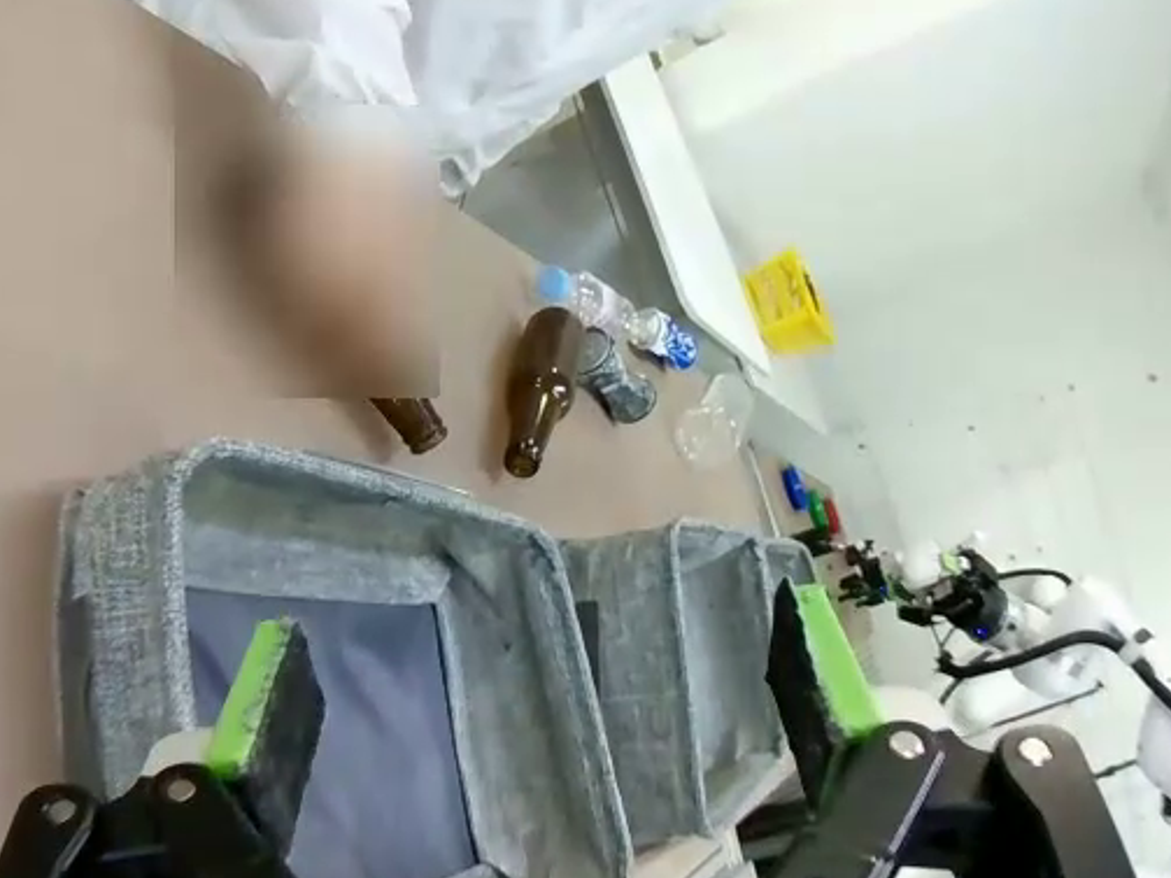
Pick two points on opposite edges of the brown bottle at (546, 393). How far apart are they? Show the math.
Actual size: about 5.1 cm
Endpoints: (509, 385), (572, 400)
Size in the image = sqrt((572 - 509)^2 + (400 - 385)^2) = 65 px
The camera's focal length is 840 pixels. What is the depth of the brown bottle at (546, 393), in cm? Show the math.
Distance = focal length * actual size / size in the image = 840 * 5.1 / 65 = 65.9 cm
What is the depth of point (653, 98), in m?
1.867
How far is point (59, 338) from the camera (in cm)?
32.8
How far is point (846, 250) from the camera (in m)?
2.842
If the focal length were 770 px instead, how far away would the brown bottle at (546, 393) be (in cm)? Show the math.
Distance = focal length * actual size / size in the image = 770 * 5.1 / 65 = 60.4 cm
